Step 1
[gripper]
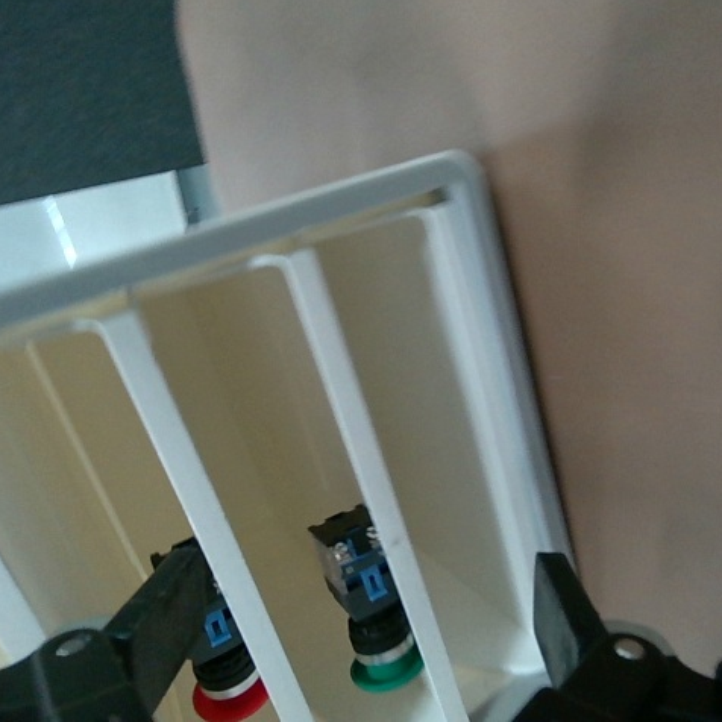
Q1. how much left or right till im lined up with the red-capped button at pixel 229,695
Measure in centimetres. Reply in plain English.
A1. Approximately 7.7cm to the left.

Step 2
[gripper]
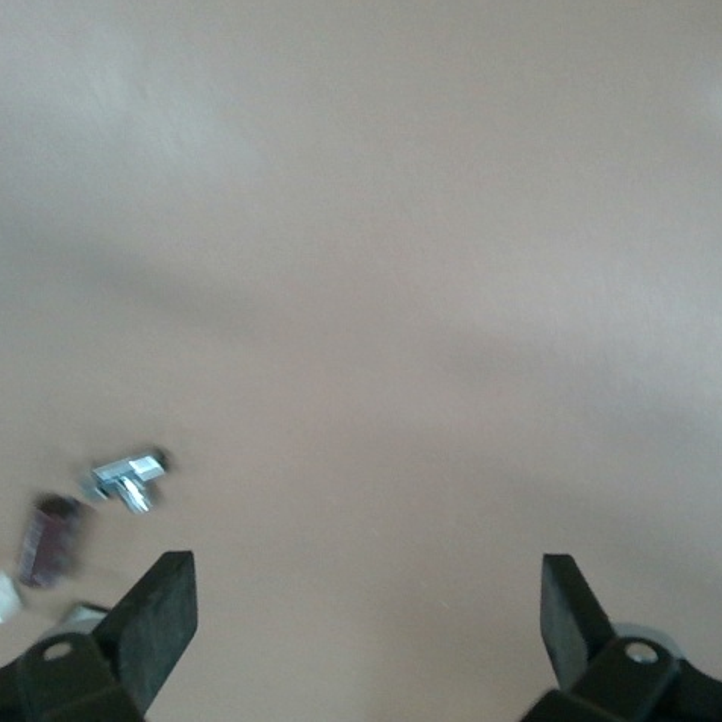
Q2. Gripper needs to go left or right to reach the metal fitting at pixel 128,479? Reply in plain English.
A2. Going by the photo, left.

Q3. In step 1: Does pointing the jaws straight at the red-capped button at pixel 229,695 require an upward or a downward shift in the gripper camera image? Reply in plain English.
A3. Direction: down.

